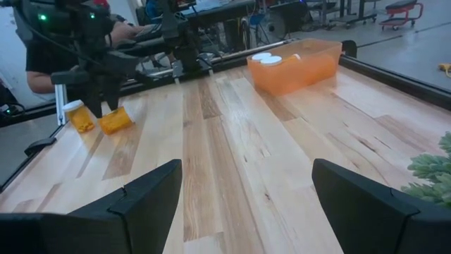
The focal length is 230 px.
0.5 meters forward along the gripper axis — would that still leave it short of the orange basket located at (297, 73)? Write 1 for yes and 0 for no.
0
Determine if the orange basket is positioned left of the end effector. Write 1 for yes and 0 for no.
0
